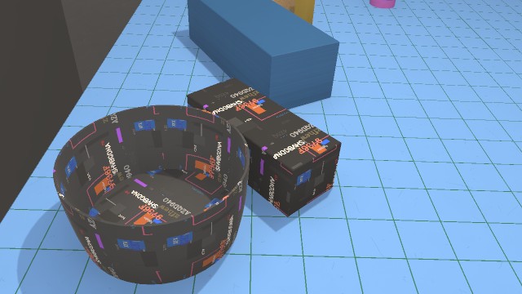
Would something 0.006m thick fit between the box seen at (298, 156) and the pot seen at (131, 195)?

Yes.

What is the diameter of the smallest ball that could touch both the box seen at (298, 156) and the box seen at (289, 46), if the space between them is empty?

0.035m.

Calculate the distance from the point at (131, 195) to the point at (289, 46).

0.227m.

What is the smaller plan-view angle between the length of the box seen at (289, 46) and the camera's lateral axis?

60 deg.

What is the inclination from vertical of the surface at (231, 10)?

90 deg.

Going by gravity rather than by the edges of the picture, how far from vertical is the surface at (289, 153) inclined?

90 deg.

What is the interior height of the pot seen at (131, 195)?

0.066m.

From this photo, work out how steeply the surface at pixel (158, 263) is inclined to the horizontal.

84 deg.

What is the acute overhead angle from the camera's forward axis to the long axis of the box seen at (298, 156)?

44 deg.

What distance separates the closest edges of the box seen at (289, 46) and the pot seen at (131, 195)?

0.116m.

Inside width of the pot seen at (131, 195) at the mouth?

0.136m.

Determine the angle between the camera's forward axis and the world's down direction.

53 deg.

